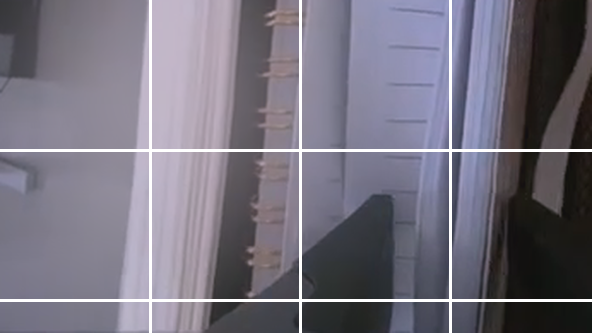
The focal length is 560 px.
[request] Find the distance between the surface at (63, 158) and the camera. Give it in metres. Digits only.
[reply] 2.23
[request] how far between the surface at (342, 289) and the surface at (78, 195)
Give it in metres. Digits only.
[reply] 2.25
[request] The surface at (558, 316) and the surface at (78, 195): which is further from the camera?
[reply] surface at (78, 195)
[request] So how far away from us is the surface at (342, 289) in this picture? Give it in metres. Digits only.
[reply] 0.07
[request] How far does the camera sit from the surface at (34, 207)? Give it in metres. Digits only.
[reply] 2.38
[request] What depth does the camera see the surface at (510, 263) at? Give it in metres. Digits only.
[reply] 0.10
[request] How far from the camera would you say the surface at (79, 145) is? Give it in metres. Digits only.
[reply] 2.16
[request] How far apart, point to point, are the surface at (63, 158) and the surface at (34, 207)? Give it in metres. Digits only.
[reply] 0.28
